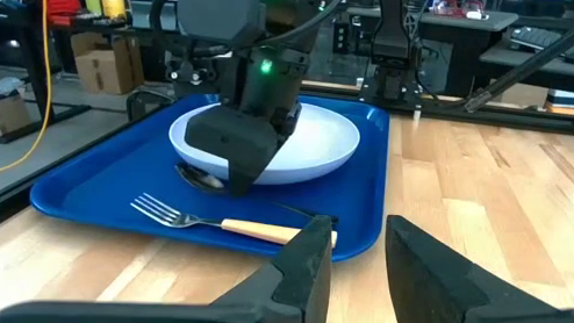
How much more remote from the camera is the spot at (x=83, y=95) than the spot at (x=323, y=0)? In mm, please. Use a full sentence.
The spot at (x=83, y=95) is farther from the camera than the spot at (x=323, y=0) by 3310mm.
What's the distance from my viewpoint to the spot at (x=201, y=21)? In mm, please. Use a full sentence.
From the lens, the spot at (x=201, y=21) is about 258mm away.
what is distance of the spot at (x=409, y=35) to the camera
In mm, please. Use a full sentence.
As far as I can tell, the spot at (x=409, y=35) is 629mm from the camera.
